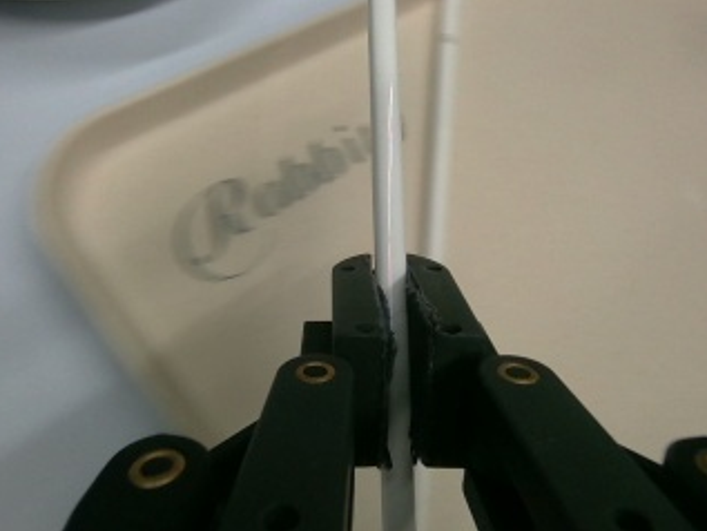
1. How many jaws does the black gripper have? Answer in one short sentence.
The gripper has two jaws.
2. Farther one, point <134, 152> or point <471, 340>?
point <134, 152>
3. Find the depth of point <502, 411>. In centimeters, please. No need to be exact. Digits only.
6
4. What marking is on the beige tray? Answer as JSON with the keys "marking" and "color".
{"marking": "printed lettering with a large decorative first letter", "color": "dark grey"}
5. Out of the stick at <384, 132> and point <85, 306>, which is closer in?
stick at <384, 132>
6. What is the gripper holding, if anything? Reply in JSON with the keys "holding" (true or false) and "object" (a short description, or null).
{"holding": true, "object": "thin white stick"}
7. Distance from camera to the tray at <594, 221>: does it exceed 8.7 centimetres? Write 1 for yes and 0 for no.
1
